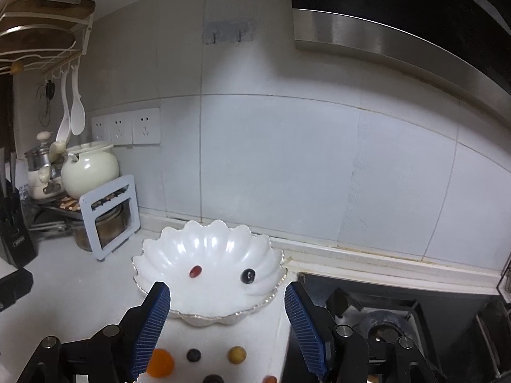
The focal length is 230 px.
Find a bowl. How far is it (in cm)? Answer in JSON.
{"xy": [261, 254], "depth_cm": 48.1}
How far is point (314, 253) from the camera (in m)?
0.505
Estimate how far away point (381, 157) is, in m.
0.376
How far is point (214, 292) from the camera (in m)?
0.421
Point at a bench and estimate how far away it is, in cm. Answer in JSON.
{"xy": [83, 302], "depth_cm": 37.3}
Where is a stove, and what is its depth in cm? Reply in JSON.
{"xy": [376, 325], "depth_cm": 28.6}
